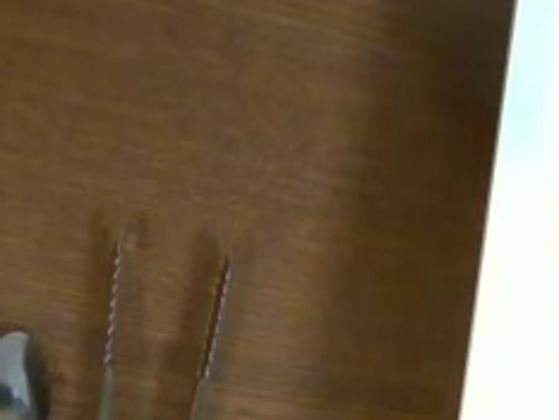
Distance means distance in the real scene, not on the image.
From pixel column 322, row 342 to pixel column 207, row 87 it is 11.0 cm.
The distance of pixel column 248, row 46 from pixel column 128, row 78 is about 5.0 cm.
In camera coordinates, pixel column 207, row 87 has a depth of 31.1 cm.
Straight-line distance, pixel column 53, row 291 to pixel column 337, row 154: 12.2 cm.
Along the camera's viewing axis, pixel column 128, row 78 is 30.6 cm out.
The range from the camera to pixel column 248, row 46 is 31.7 cm.
